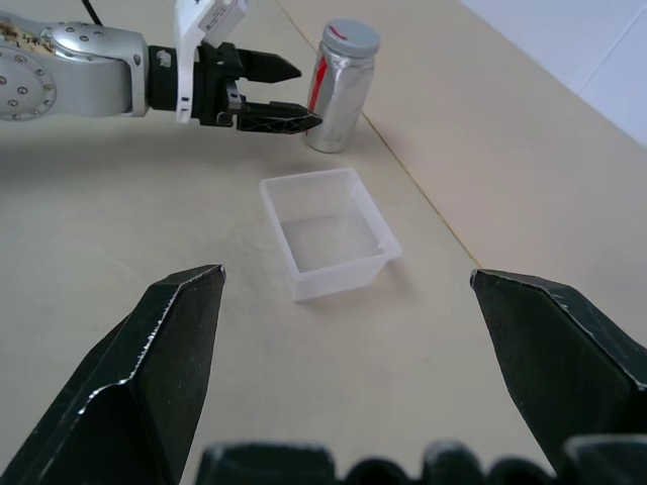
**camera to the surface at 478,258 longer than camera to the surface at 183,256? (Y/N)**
Y.

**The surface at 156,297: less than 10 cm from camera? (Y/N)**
Y.

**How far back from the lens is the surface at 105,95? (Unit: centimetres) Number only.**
29.0

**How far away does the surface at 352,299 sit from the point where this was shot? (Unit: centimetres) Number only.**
29.9

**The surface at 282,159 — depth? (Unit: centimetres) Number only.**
38.4

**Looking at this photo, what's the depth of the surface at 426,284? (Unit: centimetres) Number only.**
32.2

